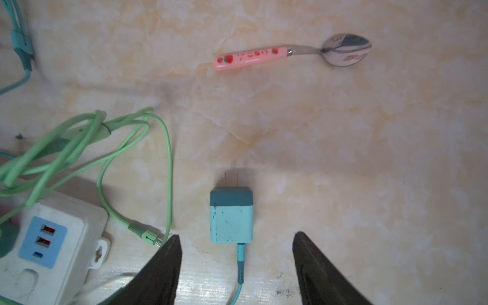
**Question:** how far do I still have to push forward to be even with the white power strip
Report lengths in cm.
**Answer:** 3.2 cm

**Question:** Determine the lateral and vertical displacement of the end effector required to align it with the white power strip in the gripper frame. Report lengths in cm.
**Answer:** 15.4 cm to the left, 5.1 cm down

